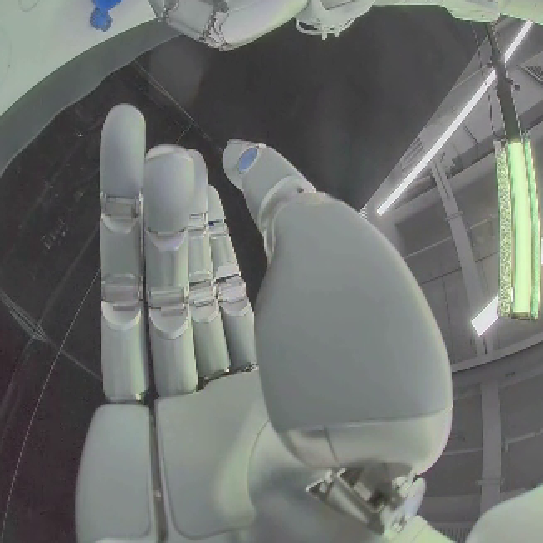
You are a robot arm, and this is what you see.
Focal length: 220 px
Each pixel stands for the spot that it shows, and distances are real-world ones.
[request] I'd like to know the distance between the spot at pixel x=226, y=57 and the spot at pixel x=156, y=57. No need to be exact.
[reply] 27 centimeters
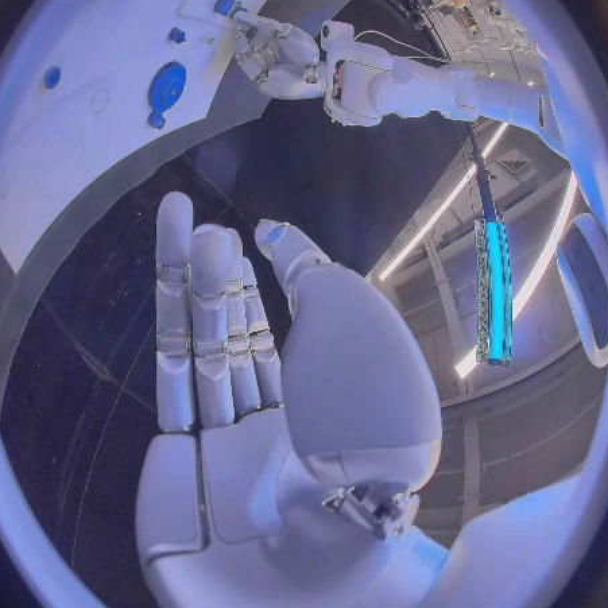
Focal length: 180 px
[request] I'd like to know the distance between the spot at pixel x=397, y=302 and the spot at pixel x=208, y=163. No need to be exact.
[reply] 281 centimeters
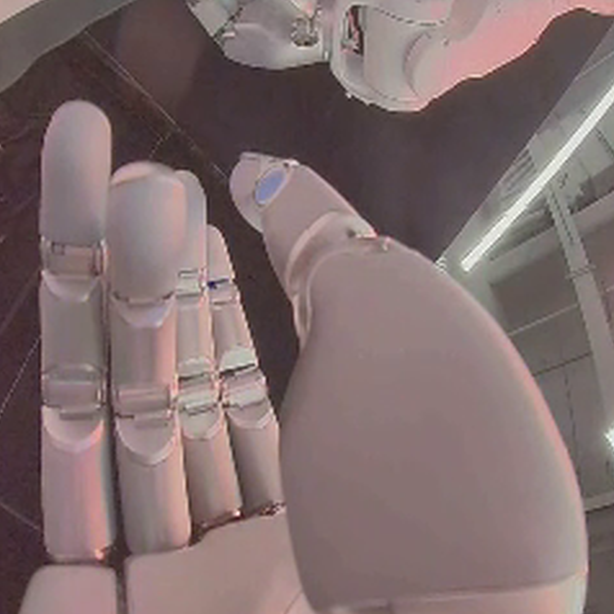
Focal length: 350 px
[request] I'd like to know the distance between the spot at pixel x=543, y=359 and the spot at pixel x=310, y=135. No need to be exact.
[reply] 237 centimeters
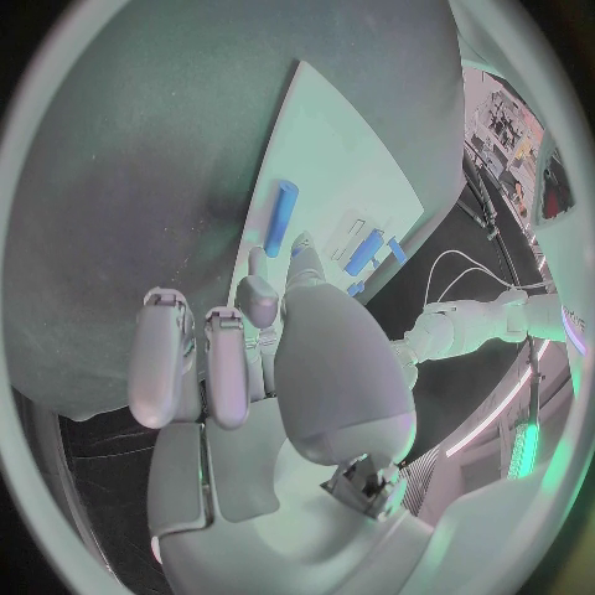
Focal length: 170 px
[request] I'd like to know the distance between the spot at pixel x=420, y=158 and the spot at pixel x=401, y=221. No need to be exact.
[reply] 11 centimeters
